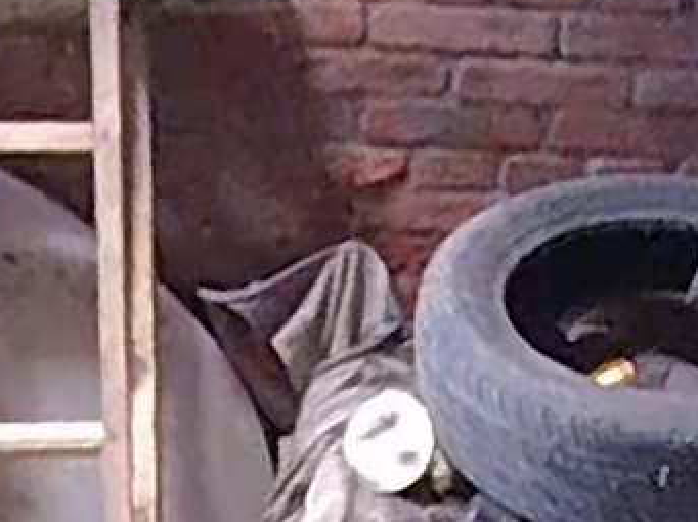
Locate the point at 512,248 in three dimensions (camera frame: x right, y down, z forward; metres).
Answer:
(0.188, -0.014, 1.563)

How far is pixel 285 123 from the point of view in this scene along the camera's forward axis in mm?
1588

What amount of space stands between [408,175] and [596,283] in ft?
0.931

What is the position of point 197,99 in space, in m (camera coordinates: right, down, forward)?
(-0.165, -0.176, 1.531)

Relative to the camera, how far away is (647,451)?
51.76 inches

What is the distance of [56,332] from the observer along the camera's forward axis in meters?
1.620

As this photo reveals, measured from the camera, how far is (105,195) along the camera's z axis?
1.508m

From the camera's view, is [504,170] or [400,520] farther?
[504,170]

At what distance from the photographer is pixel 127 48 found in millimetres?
1456

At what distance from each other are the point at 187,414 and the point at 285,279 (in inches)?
8.13

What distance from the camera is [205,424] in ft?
5.567

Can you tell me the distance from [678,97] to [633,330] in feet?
1.004

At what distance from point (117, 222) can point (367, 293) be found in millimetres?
345

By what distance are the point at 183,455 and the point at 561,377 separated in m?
0.548

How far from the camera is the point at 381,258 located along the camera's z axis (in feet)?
5.551

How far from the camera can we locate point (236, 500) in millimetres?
1738

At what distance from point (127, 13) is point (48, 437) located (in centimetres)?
46.5

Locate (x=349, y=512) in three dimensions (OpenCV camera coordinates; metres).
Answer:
(0.000, 0.285, 1.533)

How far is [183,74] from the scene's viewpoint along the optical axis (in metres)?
1.509
